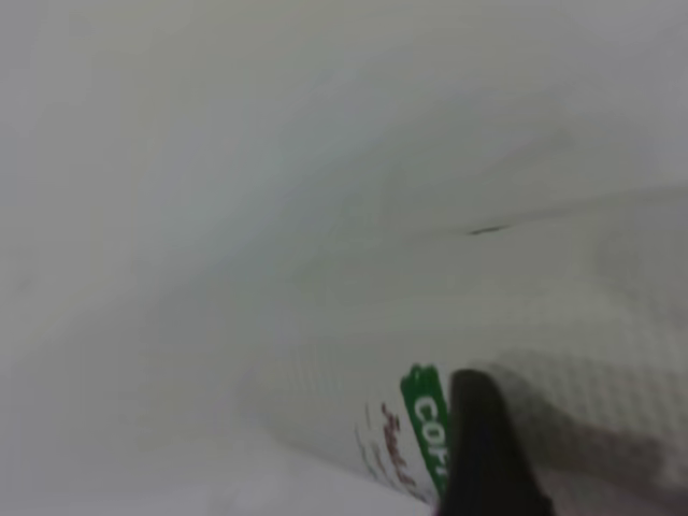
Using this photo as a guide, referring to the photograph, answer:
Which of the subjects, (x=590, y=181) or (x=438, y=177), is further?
(x=438, y=177)

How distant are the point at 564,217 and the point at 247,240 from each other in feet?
0.379

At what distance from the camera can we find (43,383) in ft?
0.984

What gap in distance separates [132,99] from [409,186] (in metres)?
0.132

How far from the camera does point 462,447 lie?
0.096 meters

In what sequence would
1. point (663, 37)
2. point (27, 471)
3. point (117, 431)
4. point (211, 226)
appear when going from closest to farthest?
point (663, 37), point (211, 226), point (117, 431), point (27, 471)

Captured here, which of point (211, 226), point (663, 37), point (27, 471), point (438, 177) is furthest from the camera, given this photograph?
point (27, 471)

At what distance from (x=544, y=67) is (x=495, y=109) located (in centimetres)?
1.8

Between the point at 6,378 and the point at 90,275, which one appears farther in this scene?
the point at 6,378

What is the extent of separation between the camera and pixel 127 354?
0.907 feet

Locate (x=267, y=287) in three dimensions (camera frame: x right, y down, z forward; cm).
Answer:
(-3.1, 0.8, 24.4)

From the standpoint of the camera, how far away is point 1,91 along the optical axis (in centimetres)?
31.6

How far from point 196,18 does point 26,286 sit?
0.146 meters

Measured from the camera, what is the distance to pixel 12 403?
31.0cm

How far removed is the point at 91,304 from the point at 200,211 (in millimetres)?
71

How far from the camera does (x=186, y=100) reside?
263 mm

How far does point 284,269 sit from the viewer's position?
0.789 ft

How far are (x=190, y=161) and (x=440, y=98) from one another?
0.105m

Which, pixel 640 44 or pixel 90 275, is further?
pixel 90 275

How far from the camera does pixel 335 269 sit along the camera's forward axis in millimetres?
230

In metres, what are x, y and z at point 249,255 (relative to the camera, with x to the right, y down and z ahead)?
(-0.038, -0.004, 0.247)

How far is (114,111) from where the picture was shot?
0.281 meters

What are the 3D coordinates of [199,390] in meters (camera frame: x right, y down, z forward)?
(-0.059, 0.049, 0.258)
